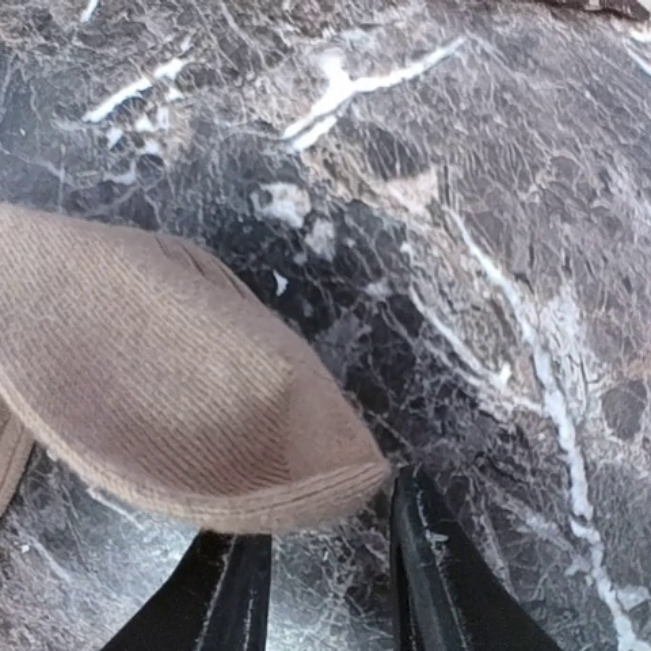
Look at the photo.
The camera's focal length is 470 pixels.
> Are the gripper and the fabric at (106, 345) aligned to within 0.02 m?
No
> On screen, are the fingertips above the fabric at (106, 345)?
No.
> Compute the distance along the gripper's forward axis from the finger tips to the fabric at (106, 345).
0.5 in more.
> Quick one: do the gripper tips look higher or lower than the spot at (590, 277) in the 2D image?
In the 2D image, the gripper tips appear lower than the spot at (590, 277).
